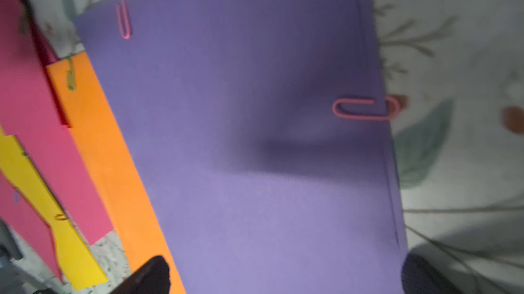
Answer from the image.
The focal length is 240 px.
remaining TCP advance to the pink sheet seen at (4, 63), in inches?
5.6 inches

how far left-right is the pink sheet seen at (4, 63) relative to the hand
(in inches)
left: 9.5 inches

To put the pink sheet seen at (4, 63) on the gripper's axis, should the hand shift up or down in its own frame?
up

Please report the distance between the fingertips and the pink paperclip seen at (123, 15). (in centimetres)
13.9 centimetres

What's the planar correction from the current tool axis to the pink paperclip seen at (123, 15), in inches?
left: 3.4 inches and up: 3.2 inches

